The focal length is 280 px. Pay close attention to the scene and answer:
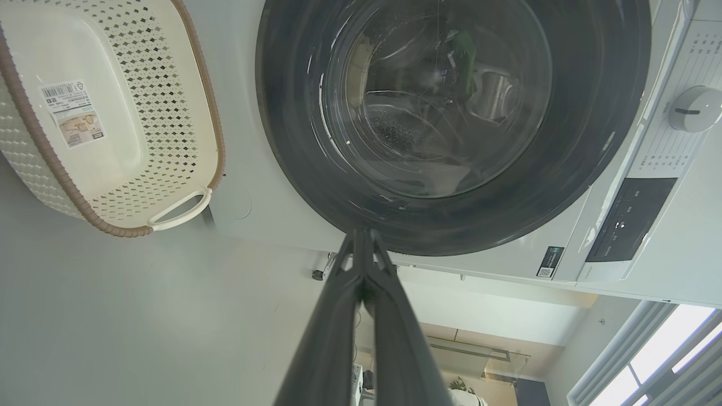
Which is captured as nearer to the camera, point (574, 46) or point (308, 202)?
point (574, 46)

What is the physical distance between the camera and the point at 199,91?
0.40 meters

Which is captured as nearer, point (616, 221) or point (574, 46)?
point (574, 46)

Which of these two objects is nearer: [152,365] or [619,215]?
[619,215]

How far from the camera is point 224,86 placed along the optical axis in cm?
42.1

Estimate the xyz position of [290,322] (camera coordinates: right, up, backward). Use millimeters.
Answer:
(-294, -545, -1186)

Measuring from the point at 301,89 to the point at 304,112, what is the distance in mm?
32

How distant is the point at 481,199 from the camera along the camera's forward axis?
420 mm

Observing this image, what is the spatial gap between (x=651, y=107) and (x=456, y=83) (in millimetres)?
240

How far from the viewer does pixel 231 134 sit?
45.4cm

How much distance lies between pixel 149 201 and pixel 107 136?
0.13m

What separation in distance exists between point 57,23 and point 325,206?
424mm

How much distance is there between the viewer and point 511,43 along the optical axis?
1.118ft

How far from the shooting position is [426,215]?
0.44m

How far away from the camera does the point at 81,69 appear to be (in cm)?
36.3

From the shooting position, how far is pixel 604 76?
0.964 ft

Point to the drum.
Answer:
(395,128)

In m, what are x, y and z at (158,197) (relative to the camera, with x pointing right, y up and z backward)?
(-0.290, -0.002, -0.395)
